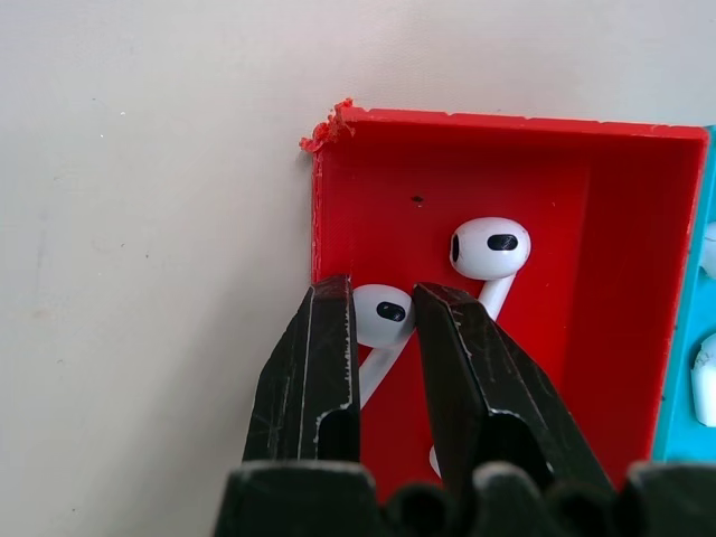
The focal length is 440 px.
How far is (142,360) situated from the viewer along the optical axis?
10.8 centimetres

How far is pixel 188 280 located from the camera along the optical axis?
10.5 cm

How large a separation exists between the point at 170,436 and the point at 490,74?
0.392 ft

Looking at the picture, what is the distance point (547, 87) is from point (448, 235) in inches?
1.68

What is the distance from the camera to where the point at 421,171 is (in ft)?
0.343

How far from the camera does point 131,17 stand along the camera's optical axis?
3.65 inches

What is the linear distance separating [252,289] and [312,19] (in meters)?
0.063

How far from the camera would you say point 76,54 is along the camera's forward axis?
9.3 cm

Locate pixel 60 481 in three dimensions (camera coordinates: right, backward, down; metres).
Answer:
(-0.074, -0.112, 0.055)

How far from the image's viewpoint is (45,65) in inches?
3.65

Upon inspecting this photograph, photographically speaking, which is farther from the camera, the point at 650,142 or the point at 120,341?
the point at 120,341

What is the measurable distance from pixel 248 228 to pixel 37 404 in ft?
0.223

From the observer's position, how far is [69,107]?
0.095m

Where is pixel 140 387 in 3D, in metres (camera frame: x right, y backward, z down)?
(-0.053, -0.109, 0.030)

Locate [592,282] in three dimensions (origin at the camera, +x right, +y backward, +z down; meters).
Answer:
(0.060, -0.109, 0.004)

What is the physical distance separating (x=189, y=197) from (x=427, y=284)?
2.29 inches

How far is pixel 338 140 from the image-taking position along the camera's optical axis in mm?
97

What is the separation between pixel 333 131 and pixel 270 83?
2.4 centimetres

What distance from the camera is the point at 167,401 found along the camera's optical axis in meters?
0.110

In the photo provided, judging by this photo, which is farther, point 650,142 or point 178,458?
point 178,458
